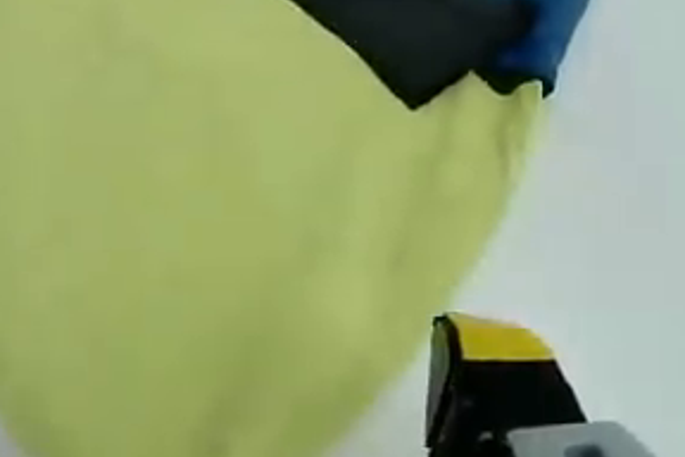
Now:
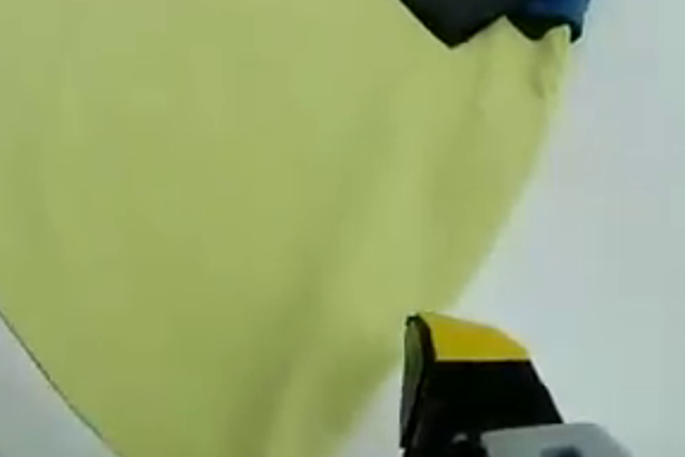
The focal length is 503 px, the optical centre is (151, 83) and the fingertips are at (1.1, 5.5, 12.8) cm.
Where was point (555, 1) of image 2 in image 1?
[527, 52]
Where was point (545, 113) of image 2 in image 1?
[511, 174]
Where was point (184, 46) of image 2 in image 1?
[139, 112]
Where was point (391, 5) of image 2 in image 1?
[352, 64]
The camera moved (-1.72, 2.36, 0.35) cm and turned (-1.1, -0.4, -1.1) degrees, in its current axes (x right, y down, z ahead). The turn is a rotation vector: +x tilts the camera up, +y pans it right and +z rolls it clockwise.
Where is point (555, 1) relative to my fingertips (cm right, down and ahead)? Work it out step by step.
Same point in image 1: (527, 52)
Lens distortion: too large to triangulate
Estimated depth ≈ 17.5 cm
Right of the camera ≈ 18.6 cm
Down from the camera ≈ -3.8 cm
Offset = (right, down, depth) − fingertips = (18.6, -3.8, 17.5) − (1.1, 5.5, 12.8) = (17.5, -9.3, 4.7) cm
Would closing now pinch that exact spot? no
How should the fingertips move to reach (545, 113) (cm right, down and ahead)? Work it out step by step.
Same point in image 1: (511, 174)
Lens distortion: too large to triangulate
Estimated depth ≈ 15.8 cm
Right of the camera ≈ 16.0 cm
Down from the camera ≈ 1.2 cm
Offset = (right, down, depth) − fingertips = (16.0, 1.2, 15.8) − (1.1, 5.5, 12.8) = (14.9, -4.3, 3.0) cm
Would closing now pinch that exact spot? no
